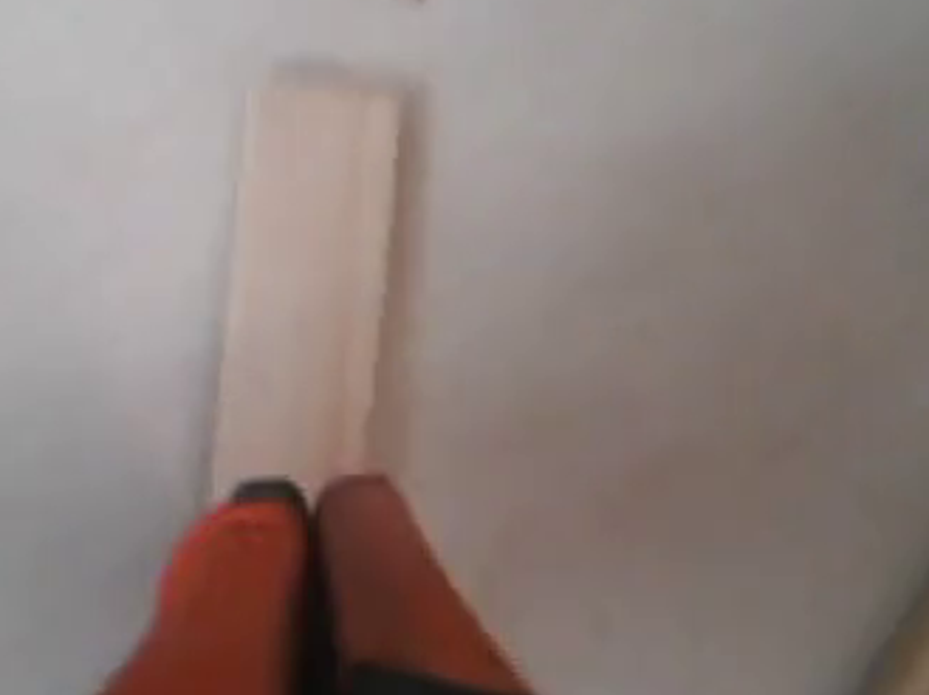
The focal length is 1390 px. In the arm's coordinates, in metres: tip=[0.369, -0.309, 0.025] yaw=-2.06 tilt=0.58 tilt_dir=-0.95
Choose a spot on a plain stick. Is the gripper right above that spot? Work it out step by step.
Plain stick: at (314, 258)
Spot straight below the gripper: (227, 546)
Gap right in the picture ≈ 0.009 m
Gap up in the picture ≈ 0.032 m
Picture right, in the arm's axes = (cos(yaw), sin(yaw)) = (cos(-2.06), sin(-2.06)) = (-0.470, -0.883)
Picture up, in the arm's axes = (-sin(yaw), cos(yaw)) = (0.883, -0.470)
Move = gap right × picture right + gap up × picture up = 0.009 × (-0.470, -0.883) + 0.032 × (0.883, -0.470) = (0.024, -0.023) m
Target = tip + move = (0.369, -0.309) + (0.024, -0.023) = (0.393, -0.332) m
Length of the move = √(0.024² + (-0.023)²) = 0.033 m
Lined up (within 0.02 m)? 0.033 ≥ 0.02, so no
